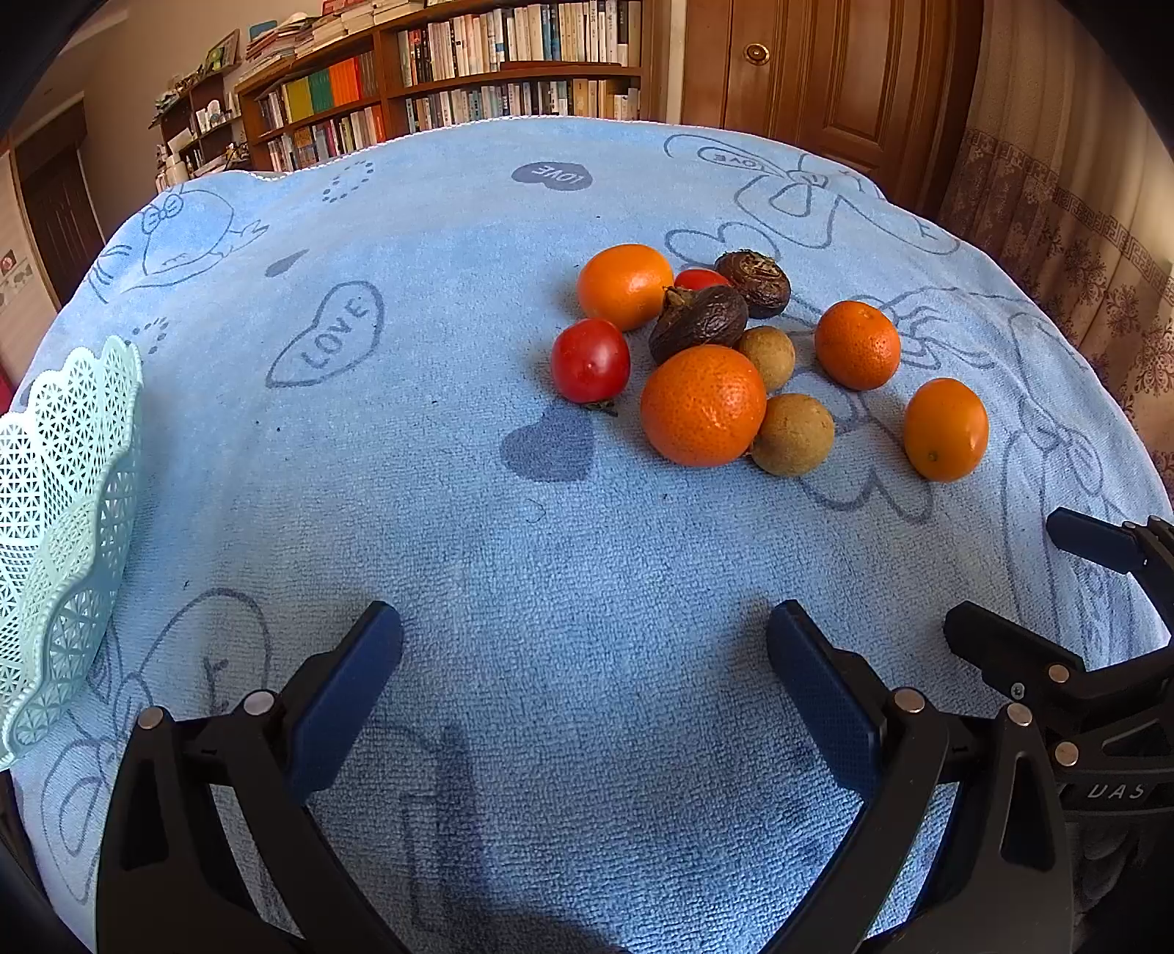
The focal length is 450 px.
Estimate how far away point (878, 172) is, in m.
0.877
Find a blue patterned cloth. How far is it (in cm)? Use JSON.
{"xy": [585, 759], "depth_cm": 9.1}
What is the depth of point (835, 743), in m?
0.068
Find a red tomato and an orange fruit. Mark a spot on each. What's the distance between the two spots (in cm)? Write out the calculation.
Red tomato: at (588, 359), depth ≈ 14.0 cm
Orange fruit: at (703, 405), depth ≈ 11.8 cm
Offset in the image plane ≈ 3.6 cm
Depth offset = 14.0 - 11.8 = 2.2 cm
Straight-line distance = √(offset in the image plane² + depth offset²) = √(3.6² + 2.2²) = 4.2 cm
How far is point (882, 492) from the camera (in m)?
0.135
